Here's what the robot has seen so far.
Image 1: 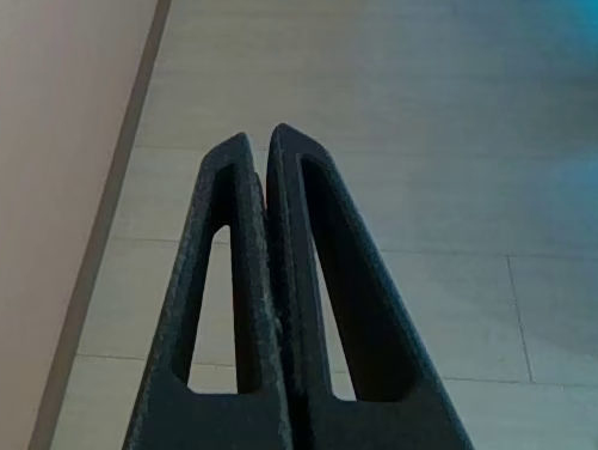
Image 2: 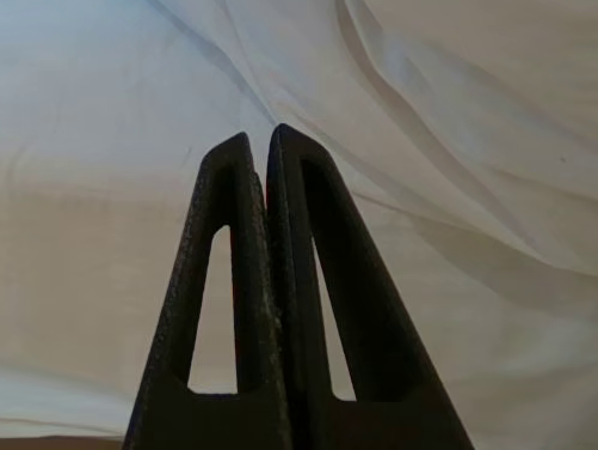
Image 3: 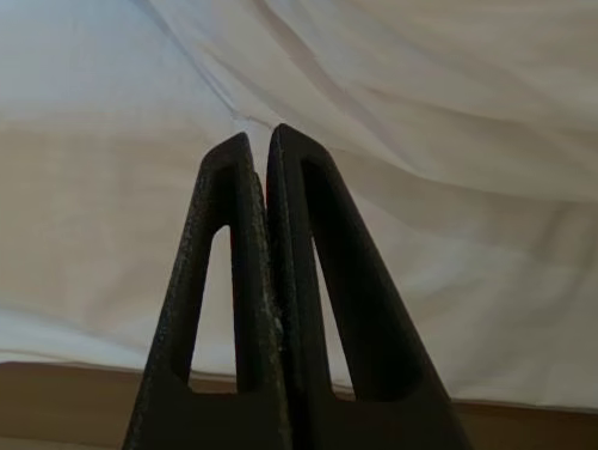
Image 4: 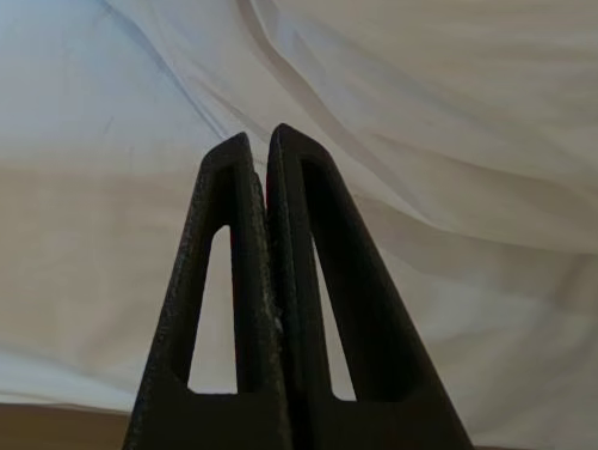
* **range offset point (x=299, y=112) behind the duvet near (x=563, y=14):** 0.13 m
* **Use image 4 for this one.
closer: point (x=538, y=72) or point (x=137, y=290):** point (x=538, y=72)
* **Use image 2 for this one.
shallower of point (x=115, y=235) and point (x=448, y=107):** point (x=448, y=107)
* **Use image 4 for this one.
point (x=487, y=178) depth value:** 0.38 m
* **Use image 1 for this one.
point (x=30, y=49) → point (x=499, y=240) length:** 0.67 m
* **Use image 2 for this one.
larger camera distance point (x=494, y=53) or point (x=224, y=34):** point (x=224, y=34)
